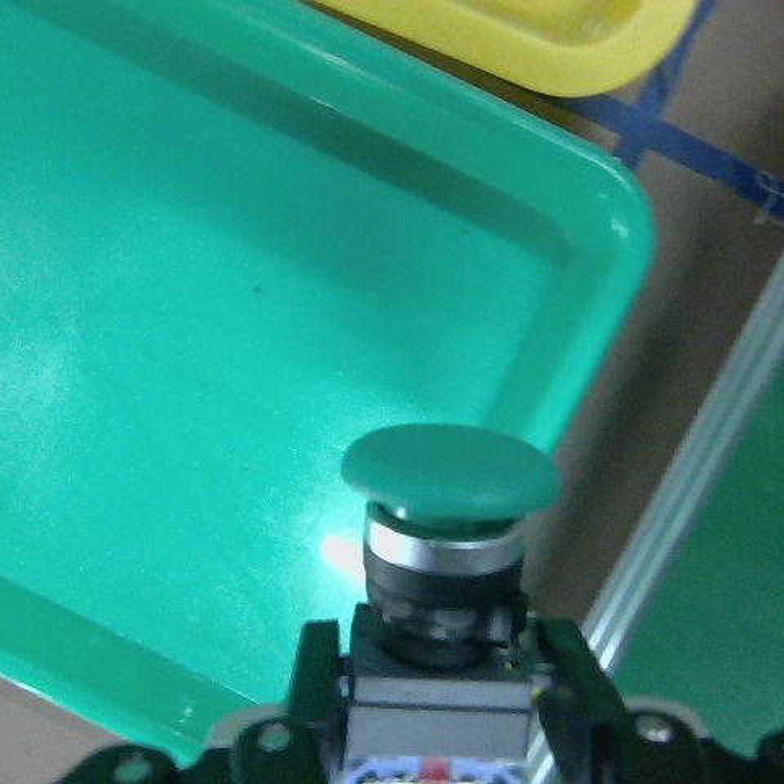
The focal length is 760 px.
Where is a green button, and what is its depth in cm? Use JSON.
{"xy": [461, 481], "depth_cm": 13.2}
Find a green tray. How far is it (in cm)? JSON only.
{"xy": [185, 244], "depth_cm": 26.9}
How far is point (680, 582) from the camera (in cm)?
20.4
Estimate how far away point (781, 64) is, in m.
0.249
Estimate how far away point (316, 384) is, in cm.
27.3
